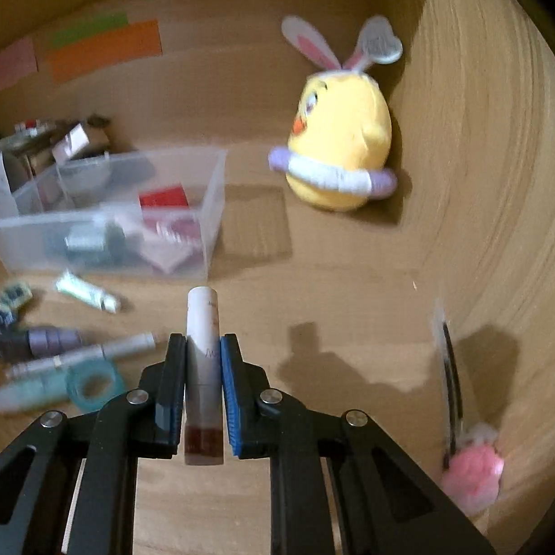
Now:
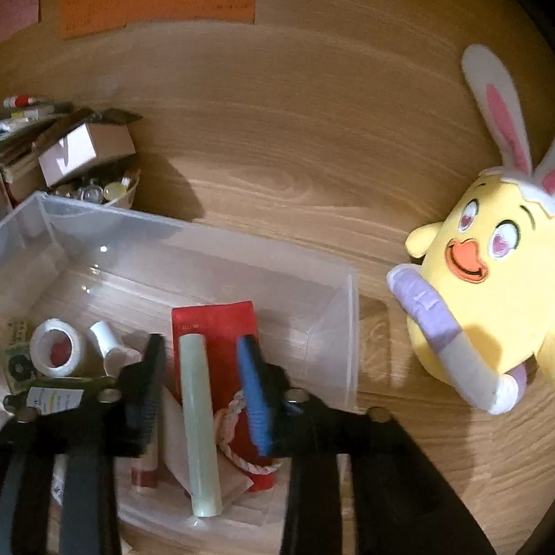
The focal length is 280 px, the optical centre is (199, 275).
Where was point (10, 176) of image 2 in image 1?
[35, 161]
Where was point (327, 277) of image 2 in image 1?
[216, 159]
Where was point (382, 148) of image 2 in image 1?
[249, 100]
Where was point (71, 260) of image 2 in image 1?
[78, 205]
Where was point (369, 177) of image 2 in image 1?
[248, 119]
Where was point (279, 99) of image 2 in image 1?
[184, 91]
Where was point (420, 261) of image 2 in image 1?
hidden
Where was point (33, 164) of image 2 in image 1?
[49, 154]
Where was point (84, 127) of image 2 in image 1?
[79, 126]
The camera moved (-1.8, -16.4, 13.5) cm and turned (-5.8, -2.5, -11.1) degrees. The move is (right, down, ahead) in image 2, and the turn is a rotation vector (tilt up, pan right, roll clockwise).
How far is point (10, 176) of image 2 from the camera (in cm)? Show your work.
In image 1: (35, 161)
Lens distortion: too large to triangulate
Depth ≈ 21.4 cm
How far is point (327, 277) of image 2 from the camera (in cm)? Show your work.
In image 1: (216, 159)
Lens distortion: too large to triangulate
Depth ≈ 16.4 cm
